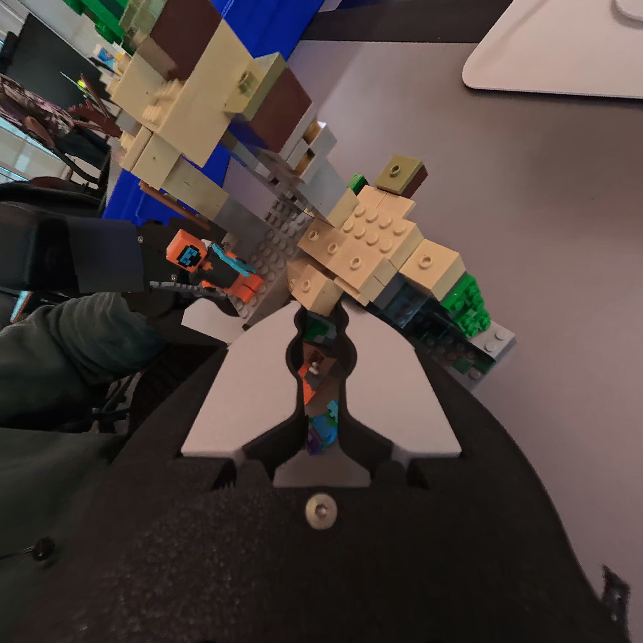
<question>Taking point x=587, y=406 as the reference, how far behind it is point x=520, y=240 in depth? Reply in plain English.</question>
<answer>That's about 3.8 cm.</answer>
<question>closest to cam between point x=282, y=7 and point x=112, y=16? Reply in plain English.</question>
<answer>It looks like point x=112, y=16 is nearer.</answer>
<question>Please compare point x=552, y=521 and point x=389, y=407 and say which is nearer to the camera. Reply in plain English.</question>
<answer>Pretty sure it's point x=552, y=521.</answer>
